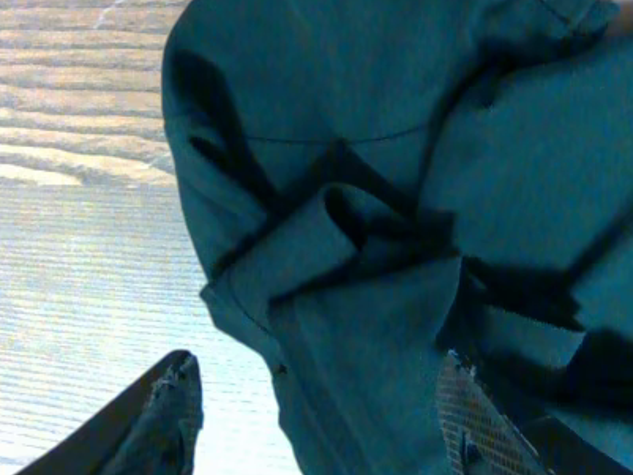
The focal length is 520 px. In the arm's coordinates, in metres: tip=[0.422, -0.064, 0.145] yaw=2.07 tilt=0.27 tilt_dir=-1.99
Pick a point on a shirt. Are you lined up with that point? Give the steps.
Shirt: pixel (349, 226)
Going straight down, the gripper lands at: (369, 198)
Error right in the image ~ -0.009 m
Error up in the image ~ -0.012 m
Image right, in the arm's axes = (cos(yaw), sin(yaw)) = (cos(2.07), sin(2.07)) = (-0.479, 0.878)
Image up, in the arm's axes = (-sin(yaw), cos(yaw)) = (-0.878, -0.479)
Move = error right * image right + error up * image up = -0.009 * (-0.479, 0.878) + (-0.012) * (-0.878, -0.479) = (0.015, -0.002) m
Goal = tip + move = (0.422, -0.064) + (0.015, -0.002) = (0.437, -0.066) m
Length of the move = sqrt(0.015**2 + (-0.002)**2) = 0.015 m
Lined up (within 0.02 m)? 0.015 < 0.02, so yes
